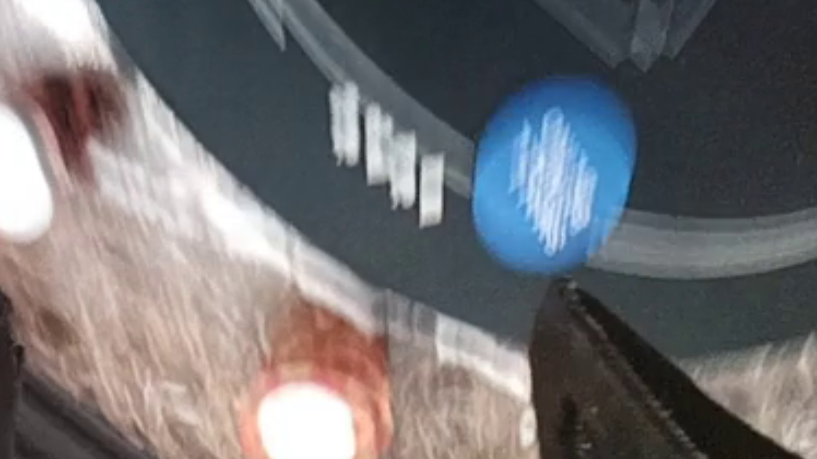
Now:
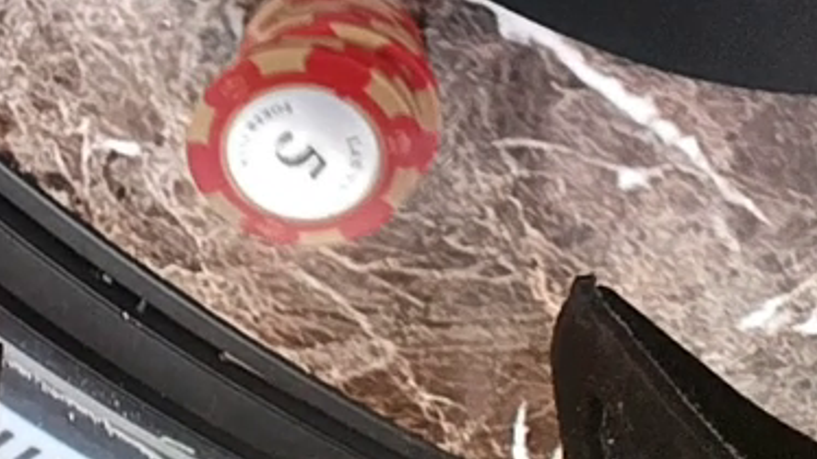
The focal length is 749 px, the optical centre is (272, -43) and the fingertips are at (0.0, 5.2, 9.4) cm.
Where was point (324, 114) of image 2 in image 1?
[320, 404]
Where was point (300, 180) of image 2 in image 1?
[306, 445]
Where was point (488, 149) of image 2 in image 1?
[429, 420]
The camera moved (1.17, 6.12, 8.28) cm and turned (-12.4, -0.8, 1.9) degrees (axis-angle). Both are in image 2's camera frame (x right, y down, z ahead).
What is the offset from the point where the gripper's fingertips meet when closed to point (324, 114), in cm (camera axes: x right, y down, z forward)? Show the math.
In image 1: (320, 404)
Lens distortion: too large to triangulate
Depth ≈ 11.9 cm
Right of the camera = (x - centre x) × depth / focal length = (324 - 272) × 11.9 / 749 = 0.8 cm
Down from the camera = (y - centre y) × depth / focal length = (114 - (-43)) × 11.9 / 749 = 2.5 cm
From the fingertips = (right, down, depth) - fingertips = (0.8, 2.5, 11.9) - (0.0, 5.2, 9.4) = (0.8, -2.7, 2.5) cm
If I closed now, would that point be between the fingertips? no
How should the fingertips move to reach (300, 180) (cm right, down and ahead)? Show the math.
In image 1: (306, 445)
Lens distortion: too large to triangulate
Depth ≈ 12.4 cm
Right of the camera = (x - centre x) × depth / focal length = (300 - 272) × 12.4 / 749 = 0.5 cm
Down from the camera = (y - centre y) × depth / focal length = (180 - (-43)) × 12.4 / 749 = 3.7 cm
From the fingertips = (right, down, depth) - fingertips = (0.5, 3.7, 12.4) - (0.0, 5.2, 9.4) = (0.5, -1.5, 3.0) cm
If I closed now, would that point be between the fingertips? no
